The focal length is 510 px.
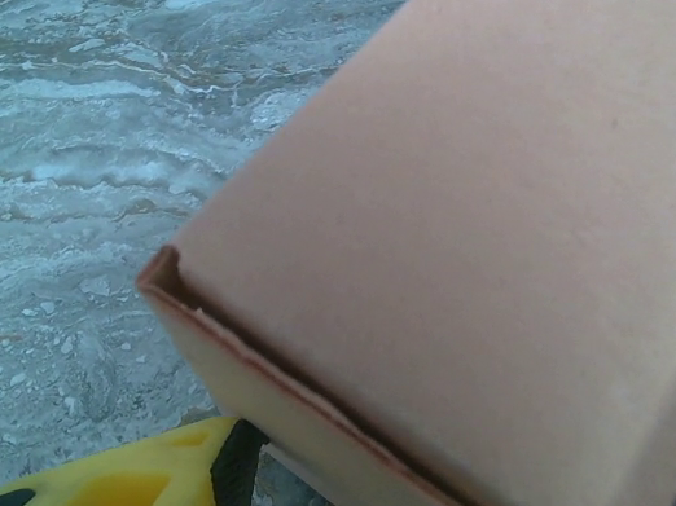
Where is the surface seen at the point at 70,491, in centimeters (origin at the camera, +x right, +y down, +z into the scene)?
(-3.3, 3.0, 6.3)

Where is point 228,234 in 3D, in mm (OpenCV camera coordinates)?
(-13, -2, 63)

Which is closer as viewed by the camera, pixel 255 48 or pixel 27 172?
pixel 27 172

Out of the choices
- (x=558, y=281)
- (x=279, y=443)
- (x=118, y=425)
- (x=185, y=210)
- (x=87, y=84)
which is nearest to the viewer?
(x=558, y=281)

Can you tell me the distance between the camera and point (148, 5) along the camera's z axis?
0.262 m

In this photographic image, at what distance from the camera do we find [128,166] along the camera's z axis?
196 millimetres

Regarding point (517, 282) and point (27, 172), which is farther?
point (27, 172)

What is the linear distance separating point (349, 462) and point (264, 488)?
0.231 ft

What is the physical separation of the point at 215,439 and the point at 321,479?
34 millimetres

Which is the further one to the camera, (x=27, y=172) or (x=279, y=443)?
(x=27, y=172)

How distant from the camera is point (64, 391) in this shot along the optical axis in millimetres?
145

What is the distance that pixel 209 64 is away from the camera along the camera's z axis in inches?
9.13

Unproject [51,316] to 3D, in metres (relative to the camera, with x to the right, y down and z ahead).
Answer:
(-0.091, 0.020, 0.159)

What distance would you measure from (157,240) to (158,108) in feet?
0.235

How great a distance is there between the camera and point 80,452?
5.31 inches

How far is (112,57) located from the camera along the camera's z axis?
0.776ft

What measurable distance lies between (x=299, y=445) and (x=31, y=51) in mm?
249

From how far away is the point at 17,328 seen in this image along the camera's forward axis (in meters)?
0.157

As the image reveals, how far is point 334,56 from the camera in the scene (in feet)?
0.762

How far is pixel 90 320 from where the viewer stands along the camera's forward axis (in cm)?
15.8

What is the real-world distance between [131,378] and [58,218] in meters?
0.073

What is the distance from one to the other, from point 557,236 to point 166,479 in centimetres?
5.9

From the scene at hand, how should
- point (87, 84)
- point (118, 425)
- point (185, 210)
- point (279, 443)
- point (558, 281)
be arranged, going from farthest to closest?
point (87, 84) > point (185, 210) > point (118, 425) > point (279, 443) > point (558, 281)
